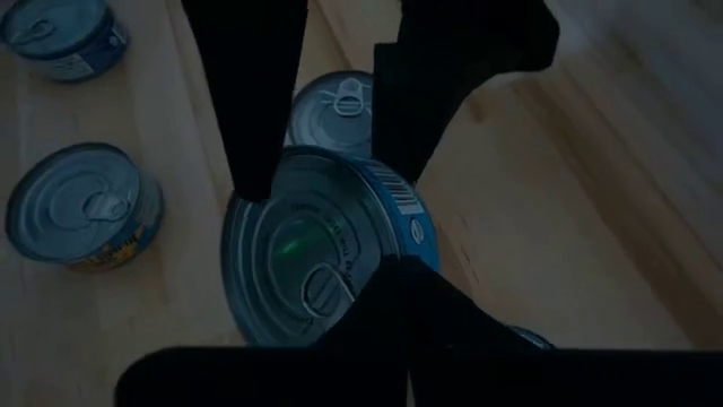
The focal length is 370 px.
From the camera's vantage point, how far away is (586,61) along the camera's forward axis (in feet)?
1.023

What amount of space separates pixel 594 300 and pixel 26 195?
1.238 feet

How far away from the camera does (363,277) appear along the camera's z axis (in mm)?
116

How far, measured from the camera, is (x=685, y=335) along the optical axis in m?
0.225

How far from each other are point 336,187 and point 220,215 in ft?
0.572

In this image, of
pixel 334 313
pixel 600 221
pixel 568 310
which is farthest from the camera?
pixel 600 221

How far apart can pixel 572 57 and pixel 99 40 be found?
0.404m

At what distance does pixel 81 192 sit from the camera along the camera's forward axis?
240mm

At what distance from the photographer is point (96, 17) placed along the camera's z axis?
1.000ft

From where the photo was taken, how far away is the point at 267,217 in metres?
0.133

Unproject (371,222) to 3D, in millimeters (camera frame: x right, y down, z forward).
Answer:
(3, 5, 113)

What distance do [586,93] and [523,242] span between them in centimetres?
14.8

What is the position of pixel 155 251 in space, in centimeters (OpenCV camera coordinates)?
(-14.5, 3.2, 25.6)

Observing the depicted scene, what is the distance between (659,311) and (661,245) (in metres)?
0.046

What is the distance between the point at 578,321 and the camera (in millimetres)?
230

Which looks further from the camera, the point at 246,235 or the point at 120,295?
the point at 120,295

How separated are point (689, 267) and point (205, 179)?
34.5 cm

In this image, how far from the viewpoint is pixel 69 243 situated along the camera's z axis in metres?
0.227

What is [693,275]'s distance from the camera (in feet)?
0.784

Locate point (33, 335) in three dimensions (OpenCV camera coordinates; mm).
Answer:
(-213, 84, 236)

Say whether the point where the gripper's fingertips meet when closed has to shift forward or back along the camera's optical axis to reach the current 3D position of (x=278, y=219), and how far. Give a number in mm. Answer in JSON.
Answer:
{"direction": "forward", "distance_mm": 22}

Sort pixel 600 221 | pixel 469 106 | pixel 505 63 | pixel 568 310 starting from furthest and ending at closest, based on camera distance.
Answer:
1. pixel 469 106
2. pixel 600 221
3. pixel 568 310
4. pixel 505 63

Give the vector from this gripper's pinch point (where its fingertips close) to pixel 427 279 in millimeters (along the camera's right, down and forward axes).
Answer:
(5, -1, -25)

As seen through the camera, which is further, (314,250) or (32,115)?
(32,115)

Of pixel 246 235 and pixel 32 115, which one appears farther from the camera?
pixel 32 115

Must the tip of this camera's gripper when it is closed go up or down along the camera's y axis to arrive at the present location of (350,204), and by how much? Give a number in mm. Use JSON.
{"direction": "up", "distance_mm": 19}

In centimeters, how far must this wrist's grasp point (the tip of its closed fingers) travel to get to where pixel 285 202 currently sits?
4.7
